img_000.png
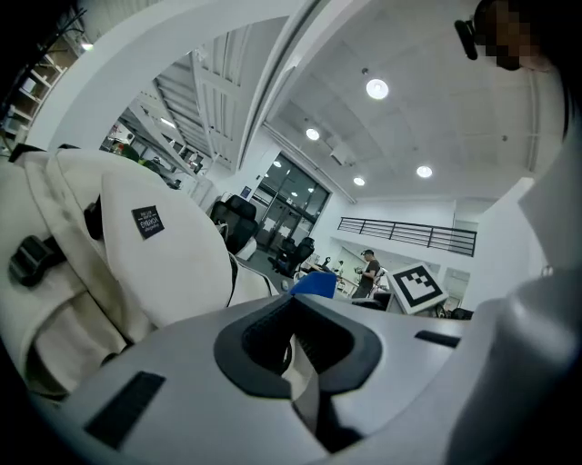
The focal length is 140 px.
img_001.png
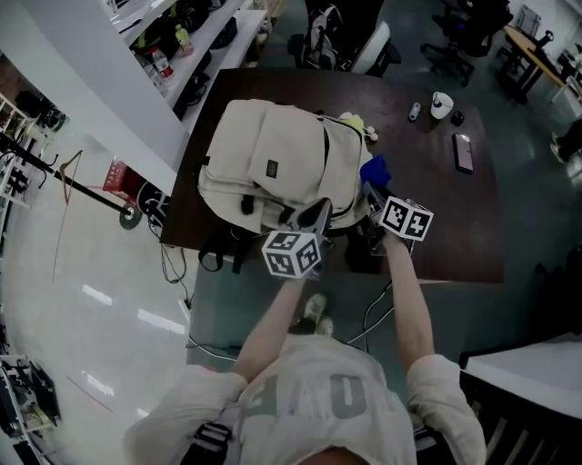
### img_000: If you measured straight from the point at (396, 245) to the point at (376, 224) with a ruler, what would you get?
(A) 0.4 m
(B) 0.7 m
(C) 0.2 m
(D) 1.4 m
(D) 1.4 m

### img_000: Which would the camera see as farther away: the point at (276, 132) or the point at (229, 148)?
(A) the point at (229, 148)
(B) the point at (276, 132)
(B) the point at (276, 132)

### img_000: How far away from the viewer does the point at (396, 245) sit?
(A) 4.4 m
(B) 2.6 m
(A) 4.4 m

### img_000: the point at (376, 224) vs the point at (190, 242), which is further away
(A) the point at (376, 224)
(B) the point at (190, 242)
(A) the point at (376, 224)

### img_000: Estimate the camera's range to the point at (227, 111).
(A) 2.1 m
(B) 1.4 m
(A) 2.1 m

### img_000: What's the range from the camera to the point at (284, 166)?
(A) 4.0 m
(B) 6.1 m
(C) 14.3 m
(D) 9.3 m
(B) 6.1 m

